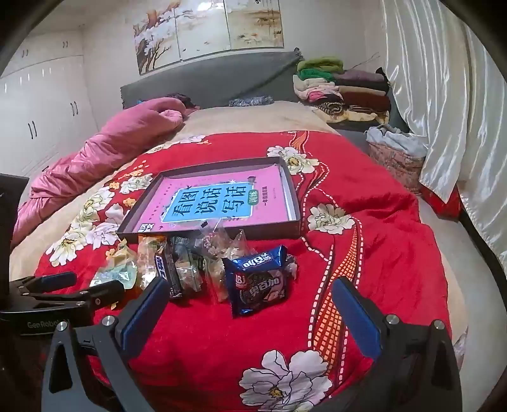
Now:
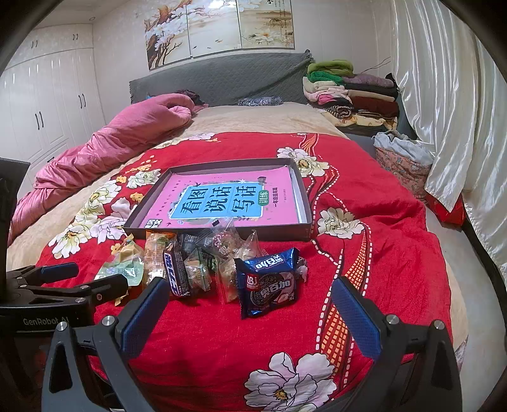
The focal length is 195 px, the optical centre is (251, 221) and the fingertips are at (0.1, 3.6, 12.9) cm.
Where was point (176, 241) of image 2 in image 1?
[167, 244]
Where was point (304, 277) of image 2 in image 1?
[294, 274]
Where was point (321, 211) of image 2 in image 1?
[311, 208]
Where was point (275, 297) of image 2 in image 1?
[265, 295]
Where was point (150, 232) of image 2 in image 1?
[143, 236]
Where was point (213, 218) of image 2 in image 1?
[203, 220]
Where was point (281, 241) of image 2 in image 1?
[270, 239]
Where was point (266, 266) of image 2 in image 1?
[253, 264]
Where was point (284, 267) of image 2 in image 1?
[272, 265]
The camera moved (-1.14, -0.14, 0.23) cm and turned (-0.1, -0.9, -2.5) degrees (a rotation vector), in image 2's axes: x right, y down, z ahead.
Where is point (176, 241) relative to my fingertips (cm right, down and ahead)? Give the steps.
Match in image 1: (167, 244)
Lens distortion: small
Corrected for the turn = (167, 244) rotated by (0.1, 0.9, 2.5) degrees = (170, 240)
Disparity in x = 170 - 176 = -6 px, too small to triangulate
Depth ≈ 22.2 cm
Right of the camera ≈ -8.9 cm
Down from the camera ≈ 2.4 cm
Offset = (right, down, depth) - fingertips = (-8.9, 2.4, 22.2) - (0.1, 3.6, 12.9) = (-9.0, -1.2, 9.3) cm
Between the fingers? no
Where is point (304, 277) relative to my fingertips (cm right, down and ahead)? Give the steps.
Match in image 1: (294, 274)
Lens distortion: small
Corrected for the turn = (294, 274) rotated by (0.1, 0.9, 2.5) degrees = (295, 276)
Disparity in x = 295 - 304 = -9 px, too small to triangulate
Depth ≈ 21.5 cm
Right of the camera ≈ 6.2 cm
Down from the camera ≈ 6.5 cm
Offset = (right, down, depth) - fingertips = (6.2, 6.5, 21.5) - (0.1, 3.6, 12.9) = (6.1, 2.9, 8.6) cm
Between the fingers? no
